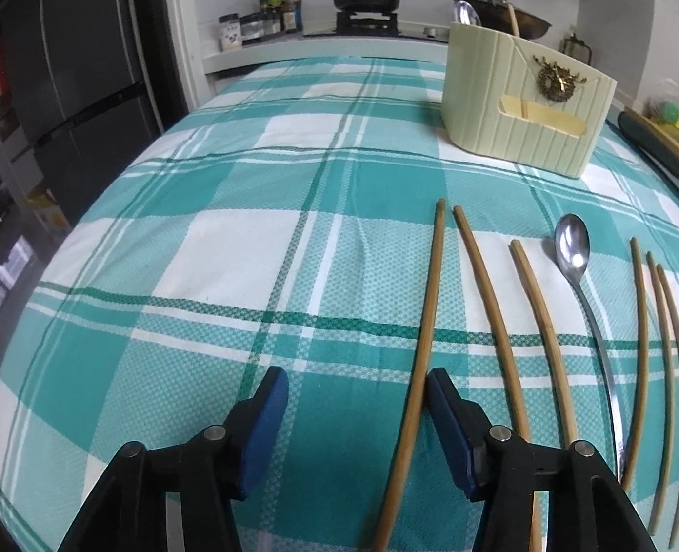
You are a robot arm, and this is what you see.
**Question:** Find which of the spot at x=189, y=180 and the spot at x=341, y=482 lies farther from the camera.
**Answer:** the spot at x=189, y=180

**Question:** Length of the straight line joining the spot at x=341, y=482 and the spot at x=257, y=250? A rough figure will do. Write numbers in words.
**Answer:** thirteen centimetres

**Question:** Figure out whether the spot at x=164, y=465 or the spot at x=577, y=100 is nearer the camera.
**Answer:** the spot at x=164, y=465

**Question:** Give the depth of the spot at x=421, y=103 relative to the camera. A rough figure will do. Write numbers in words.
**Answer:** thirty-four centimetres

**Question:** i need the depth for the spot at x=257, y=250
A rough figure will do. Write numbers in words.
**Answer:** seventeen centimetres

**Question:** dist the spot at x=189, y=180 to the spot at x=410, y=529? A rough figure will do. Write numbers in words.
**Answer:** twenty-nine centimetres

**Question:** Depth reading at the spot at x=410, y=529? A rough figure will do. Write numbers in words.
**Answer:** eight centimetres

